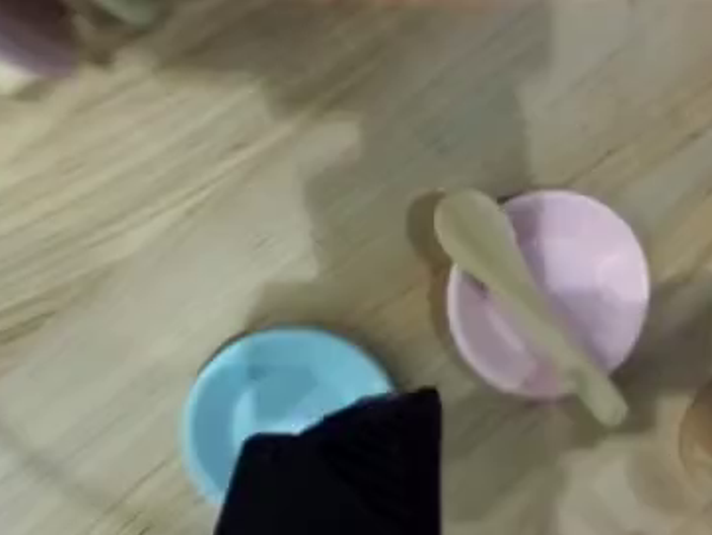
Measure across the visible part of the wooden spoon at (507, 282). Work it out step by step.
True size ≈ 10.5 cm
Edge pixels: (448, 192), (598, 420)
Size in the image = √((598 - 448)² + (420 - 192)²) = 273 px
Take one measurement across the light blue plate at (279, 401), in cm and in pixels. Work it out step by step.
True size ≈ 7.1 cm
Edge pixels: (183, 450), (349, 343)
Size in the image = √((349 - 183)² + (450 - 343)²) = 197 px
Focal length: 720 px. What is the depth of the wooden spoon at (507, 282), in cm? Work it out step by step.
Distance = focal length × true size / size in the image = 720 × 10.5 / 273 = 27.7 cm
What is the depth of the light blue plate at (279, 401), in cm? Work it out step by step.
Distance = focal length × true size / size in the image = 720 × 7.1 / 197 = 25.9 cm
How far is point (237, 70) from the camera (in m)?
0.243
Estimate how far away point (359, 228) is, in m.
0.263
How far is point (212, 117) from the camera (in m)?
0.245
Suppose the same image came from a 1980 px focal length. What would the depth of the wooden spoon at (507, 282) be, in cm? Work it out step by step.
Distance = focal length × true size / size in the image = 1980 × 10.5 / 273 = 76.2 cm
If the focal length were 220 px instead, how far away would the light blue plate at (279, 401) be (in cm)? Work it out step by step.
Distance = focal length × true size / size in the image = 220 × 7.1 / 197 = 7.9 cm
